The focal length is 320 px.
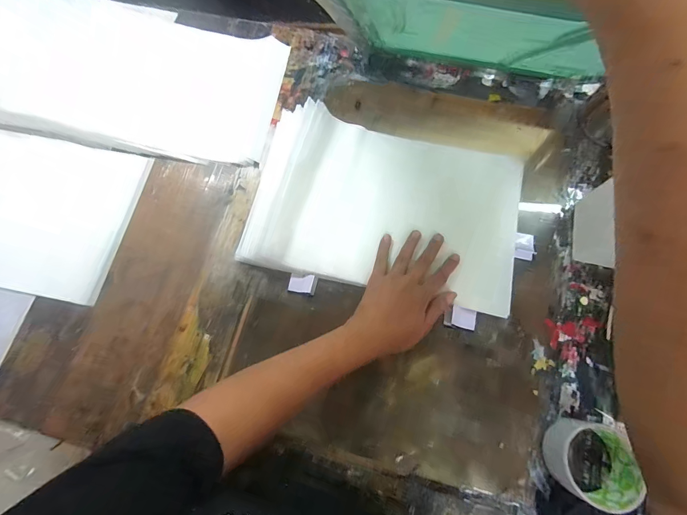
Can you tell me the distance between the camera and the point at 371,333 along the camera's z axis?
0.389 meters

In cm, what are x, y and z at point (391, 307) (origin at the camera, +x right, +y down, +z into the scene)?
(6.2, 6.4, 41.3)

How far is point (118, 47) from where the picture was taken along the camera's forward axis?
0.664 meters

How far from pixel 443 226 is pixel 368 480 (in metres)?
0.352

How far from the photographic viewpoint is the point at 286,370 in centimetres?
35.7

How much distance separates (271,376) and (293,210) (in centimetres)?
22.7

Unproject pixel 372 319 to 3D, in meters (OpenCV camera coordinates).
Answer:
(0.036, 0.077, 0.400)

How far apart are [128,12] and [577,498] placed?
1.067 m

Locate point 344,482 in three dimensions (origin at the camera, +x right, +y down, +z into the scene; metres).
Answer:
(0.002, 0.277, 0.395)

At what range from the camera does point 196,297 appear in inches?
18.44

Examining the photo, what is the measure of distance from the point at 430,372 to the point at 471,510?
0.194m

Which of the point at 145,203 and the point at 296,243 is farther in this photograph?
the point at 145,203

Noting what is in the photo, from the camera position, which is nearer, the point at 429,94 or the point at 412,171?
the point at 412,171

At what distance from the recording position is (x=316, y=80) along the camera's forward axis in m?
0.572

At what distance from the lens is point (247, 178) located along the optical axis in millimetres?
520

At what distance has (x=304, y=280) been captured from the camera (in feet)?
1.523

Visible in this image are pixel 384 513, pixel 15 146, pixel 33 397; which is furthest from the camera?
pixel 15 146

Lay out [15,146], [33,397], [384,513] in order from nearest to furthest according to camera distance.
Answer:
1. [384,513]
2. [33,397]
3. [15,146]

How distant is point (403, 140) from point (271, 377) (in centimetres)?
40.4

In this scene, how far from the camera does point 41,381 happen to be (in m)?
0.440

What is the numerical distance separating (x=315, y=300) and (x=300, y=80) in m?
0.395

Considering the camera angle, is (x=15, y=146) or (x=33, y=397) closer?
(x=33, y=397)

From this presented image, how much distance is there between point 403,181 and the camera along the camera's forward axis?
0.503m
